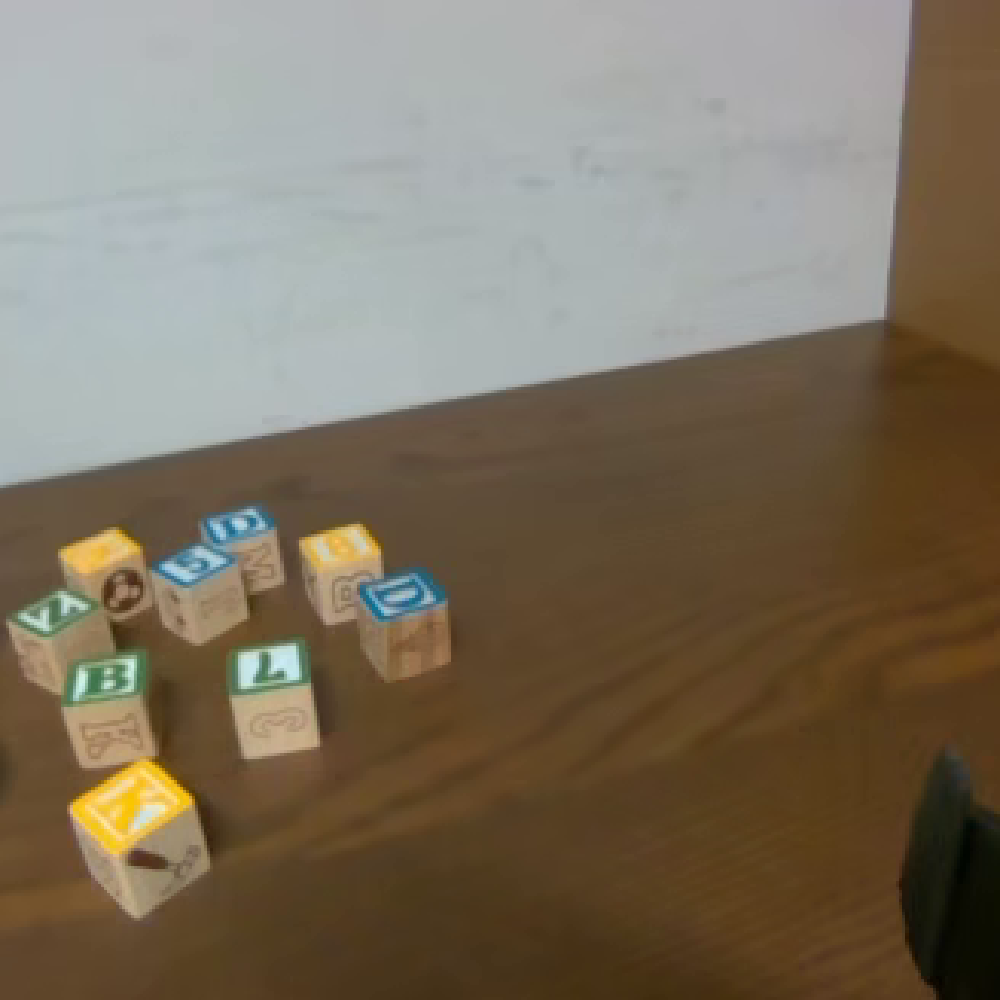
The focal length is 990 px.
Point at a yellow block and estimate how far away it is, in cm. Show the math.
Location: (141, 797)
Opposite edges: (90, 832), (171, 778)
Span in pixels = √((171 − 90)² + (832 − 778)²) = 97 px
True span ≈ 2.9 cm
Depth = focal length × true span / span in pixels = 990 × 2.9 / 97 = 29.6 cm
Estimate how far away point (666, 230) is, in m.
0.652
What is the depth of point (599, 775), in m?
0.345
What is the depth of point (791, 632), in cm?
40.9
